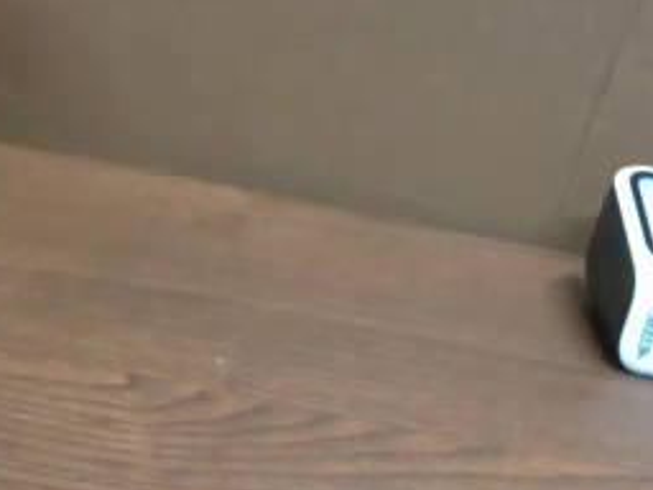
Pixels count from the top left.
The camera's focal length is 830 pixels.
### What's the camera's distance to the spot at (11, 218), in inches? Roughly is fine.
20 inches

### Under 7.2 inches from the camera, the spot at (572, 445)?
No

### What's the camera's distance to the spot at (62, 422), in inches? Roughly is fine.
14 inches

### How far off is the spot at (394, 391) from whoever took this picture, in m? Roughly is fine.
0.43 meters

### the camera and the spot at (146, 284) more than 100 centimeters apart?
No

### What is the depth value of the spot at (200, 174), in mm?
633 millimeters

